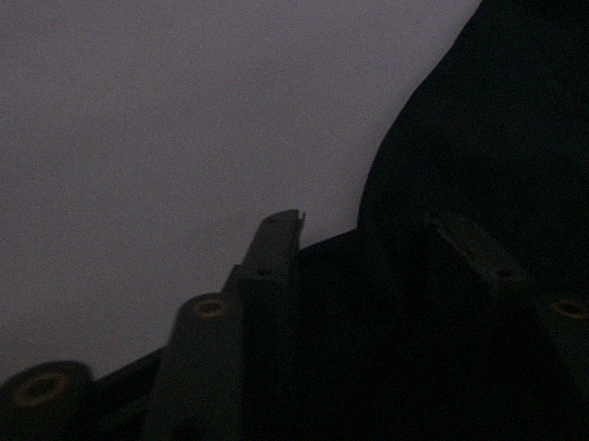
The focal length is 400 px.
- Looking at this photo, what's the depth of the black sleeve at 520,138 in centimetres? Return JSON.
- {"estimate_cm": 10.9}
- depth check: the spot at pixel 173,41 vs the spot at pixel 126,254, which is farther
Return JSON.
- {"estimate": "spot at pixel 173,41"}
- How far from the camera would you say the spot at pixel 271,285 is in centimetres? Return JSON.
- {"estimate_cm": 7.0}
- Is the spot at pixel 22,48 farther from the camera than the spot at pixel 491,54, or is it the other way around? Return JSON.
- {"estimate": "spot at pixel 22,48"}
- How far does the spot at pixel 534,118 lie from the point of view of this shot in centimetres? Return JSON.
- {"estimate_cm": 11.5}
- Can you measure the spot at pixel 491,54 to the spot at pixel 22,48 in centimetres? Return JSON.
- {"estimate_cm": 17.0}
